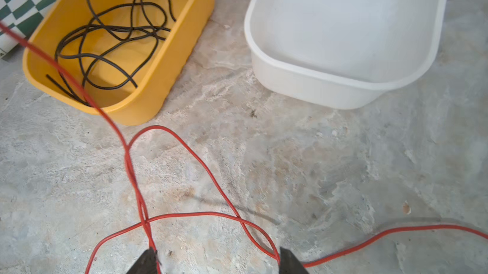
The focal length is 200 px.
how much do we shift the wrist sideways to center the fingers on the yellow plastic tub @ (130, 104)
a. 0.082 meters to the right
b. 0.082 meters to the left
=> b
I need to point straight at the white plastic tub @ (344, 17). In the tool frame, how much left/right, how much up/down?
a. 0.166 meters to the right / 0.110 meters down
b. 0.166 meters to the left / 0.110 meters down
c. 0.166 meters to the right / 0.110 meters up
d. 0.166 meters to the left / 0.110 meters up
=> c
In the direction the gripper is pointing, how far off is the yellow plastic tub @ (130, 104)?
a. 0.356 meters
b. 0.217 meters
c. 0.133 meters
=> c
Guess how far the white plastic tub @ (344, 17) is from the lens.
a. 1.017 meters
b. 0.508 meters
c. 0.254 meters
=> c
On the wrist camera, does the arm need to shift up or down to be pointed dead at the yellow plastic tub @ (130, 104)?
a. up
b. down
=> a
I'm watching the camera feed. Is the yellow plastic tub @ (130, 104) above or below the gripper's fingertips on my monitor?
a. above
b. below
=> a
